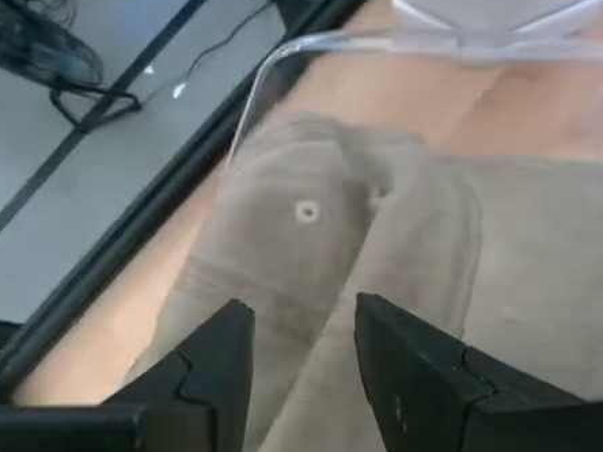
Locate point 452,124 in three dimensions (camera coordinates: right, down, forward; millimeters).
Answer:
(95, -64, 289)

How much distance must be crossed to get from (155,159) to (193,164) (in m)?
1.14

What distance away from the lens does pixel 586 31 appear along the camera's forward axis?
11.23 inches

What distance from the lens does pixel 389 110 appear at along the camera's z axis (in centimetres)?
30.2

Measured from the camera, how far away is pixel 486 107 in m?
0.29

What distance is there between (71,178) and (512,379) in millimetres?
1601

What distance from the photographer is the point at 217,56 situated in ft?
4.74

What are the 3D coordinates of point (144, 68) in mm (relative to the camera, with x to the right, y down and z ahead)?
(-555, -557, 1509)

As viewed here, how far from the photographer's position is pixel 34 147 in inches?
59.84

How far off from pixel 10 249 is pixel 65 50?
0.69 meters

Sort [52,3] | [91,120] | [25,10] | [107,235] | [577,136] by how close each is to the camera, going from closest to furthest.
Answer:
1. [577,136]
2. [107,235]
3. [25,10]
4. [91,120]
5. [52,3]

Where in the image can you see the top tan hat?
[405, 226]

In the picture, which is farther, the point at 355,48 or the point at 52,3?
the point at 52,3

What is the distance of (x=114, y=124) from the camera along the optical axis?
145.7 cm

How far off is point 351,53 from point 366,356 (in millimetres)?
274

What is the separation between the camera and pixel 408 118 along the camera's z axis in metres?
0.30

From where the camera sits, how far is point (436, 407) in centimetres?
6.8

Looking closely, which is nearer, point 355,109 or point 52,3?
point 355,109
